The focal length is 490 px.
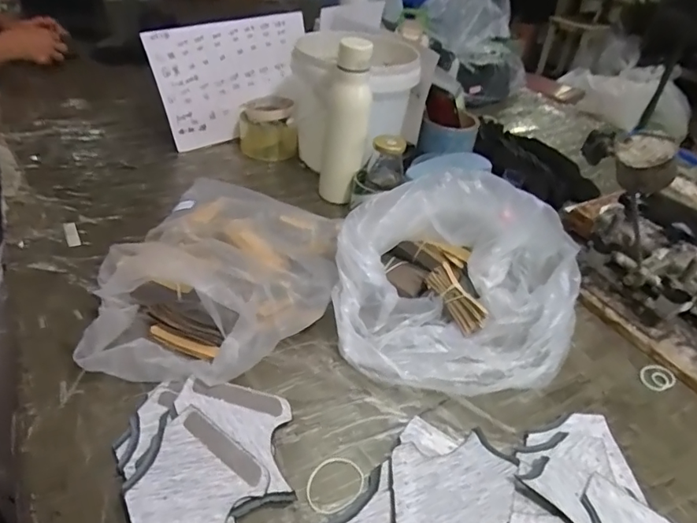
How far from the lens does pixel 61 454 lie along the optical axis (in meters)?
0.41

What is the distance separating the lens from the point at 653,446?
0.49 meters

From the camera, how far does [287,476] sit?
43.1 centimetres

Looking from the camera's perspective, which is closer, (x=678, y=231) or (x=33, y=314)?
(x=33, y=314)

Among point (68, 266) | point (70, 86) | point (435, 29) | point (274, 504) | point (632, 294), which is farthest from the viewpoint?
point (435, 29)

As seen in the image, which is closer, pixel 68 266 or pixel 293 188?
pixel 68 266

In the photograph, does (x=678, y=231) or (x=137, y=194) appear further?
(x=137, y=194)

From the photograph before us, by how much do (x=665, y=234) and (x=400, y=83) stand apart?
1.382ft

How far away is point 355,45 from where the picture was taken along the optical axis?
2.127 ft

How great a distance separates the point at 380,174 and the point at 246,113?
29.1cm

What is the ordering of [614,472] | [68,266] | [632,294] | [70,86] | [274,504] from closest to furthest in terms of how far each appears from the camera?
[274,504] < [614,472] < [68,266] < [632,294] < [70,86]

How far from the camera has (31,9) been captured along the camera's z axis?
1449 mm

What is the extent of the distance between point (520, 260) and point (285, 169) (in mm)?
467

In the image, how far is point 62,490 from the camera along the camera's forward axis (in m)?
0.39

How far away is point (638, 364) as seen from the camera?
1.882ft

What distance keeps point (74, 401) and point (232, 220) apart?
0.27m

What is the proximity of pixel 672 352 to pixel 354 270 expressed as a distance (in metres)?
0.38

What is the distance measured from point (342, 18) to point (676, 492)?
37.95 inches

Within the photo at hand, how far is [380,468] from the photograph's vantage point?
0.44 meters

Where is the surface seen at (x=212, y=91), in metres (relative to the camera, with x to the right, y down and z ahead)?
(-0.246, -0.306, 0.893)

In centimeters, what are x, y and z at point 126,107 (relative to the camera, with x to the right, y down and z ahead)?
(-44.5, -30.9, 99.3)

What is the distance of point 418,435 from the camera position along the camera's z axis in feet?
1.53

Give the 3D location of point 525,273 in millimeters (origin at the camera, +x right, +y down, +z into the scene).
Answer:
(216, 15, 604)
